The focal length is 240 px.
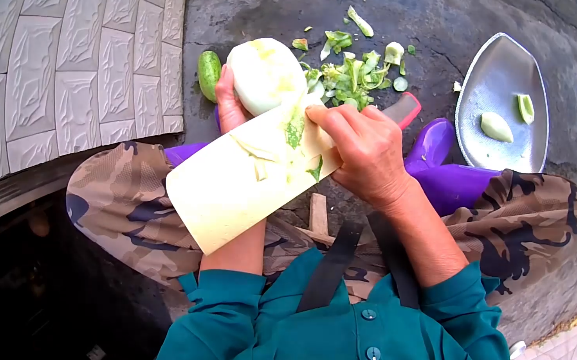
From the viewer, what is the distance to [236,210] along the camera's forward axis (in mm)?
203

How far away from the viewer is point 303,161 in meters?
0.22

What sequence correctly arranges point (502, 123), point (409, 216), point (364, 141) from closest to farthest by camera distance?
point (364, 141), point (409, 216), point (502, 123)

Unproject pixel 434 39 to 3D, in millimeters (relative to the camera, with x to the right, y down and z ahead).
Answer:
(350, -351, 430)

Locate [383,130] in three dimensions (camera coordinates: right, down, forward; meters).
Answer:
(0.087, -0.047, 0.207)

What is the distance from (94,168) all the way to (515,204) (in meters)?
0.53

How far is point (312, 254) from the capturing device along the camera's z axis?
288 millimetres

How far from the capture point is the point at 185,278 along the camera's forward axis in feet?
0.88

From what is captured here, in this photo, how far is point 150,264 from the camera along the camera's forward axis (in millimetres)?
257

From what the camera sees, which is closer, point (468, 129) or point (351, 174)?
point (351, 174)

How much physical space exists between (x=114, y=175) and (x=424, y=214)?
355 mm

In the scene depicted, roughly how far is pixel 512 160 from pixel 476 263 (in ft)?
1.63

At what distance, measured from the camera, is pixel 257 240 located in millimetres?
277

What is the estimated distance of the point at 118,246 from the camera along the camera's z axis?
23.5 cm

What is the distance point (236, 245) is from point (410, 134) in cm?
45.8

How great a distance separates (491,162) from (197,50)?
834mm

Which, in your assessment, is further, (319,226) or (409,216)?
(319,226)

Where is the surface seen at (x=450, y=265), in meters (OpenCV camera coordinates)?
(0.177, 0.090, 0.208)

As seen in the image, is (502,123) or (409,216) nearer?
(409,216)

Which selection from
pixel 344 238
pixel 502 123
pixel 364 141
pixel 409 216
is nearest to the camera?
pixel 364 141

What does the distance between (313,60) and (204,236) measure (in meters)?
0.48

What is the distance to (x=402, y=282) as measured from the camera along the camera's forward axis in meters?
0.25

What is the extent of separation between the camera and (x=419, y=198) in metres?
0.23
